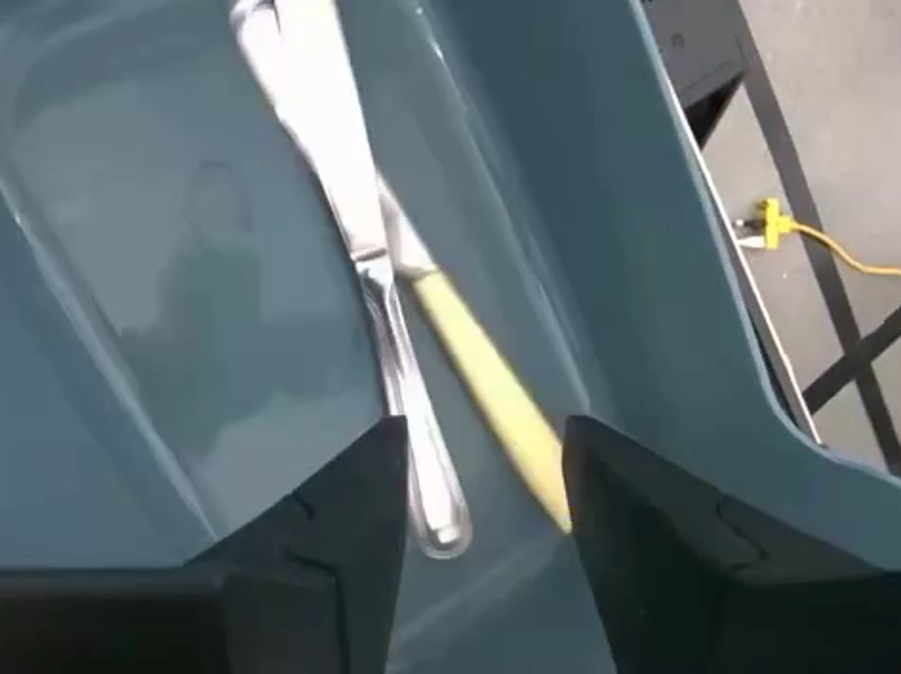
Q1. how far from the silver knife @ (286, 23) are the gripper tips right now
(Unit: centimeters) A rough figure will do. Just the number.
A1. 15

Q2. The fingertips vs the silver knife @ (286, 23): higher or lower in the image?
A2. lower

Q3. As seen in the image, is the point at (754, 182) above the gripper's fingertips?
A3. yes

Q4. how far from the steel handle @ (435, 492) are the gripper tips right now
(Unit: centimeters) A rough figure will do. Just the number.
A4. 12

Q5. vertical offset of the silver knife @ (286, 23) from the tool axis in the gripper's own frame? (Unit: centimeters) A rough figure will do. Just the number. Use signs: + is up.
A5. 8

